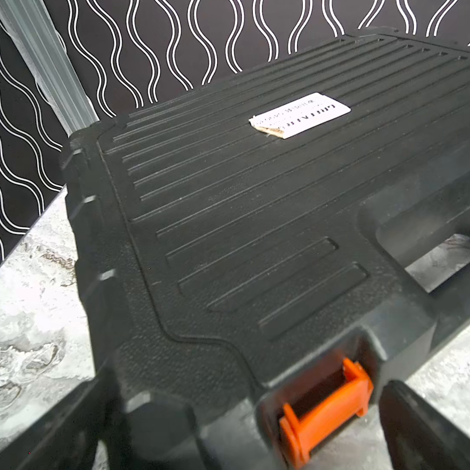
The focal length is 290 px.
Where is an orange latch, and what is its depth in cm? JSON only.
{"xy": [309, 429], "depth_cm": 9.5}
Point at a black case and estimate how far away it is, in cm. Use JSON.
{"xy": [249, 239], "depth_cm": 13.2}
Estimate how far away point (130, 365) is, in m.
0.098
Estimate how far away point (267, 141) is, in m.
0.189
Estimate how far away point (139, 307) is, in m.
0.113
